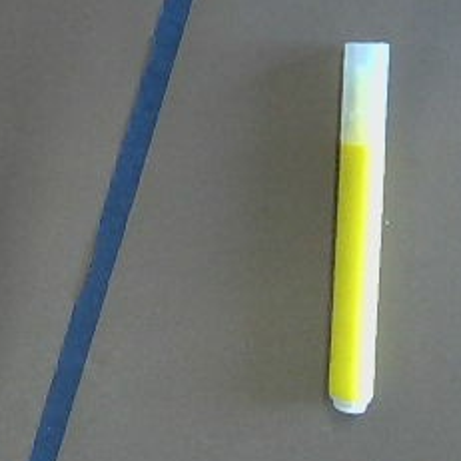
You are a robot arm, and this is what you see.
Query: Let me know the depth of the yellow marker pen.
A: 8 cm
B: 16 cm
C: 33 cm
Result: C
Query: How much does the yellow marker pen measure along its longest side?
A: 28 cm
B: 13 cm
Result: B
Query: Please check if the yellow marker pen's width goes beyond 3 cm.
A: Yes
B: No
Result: B
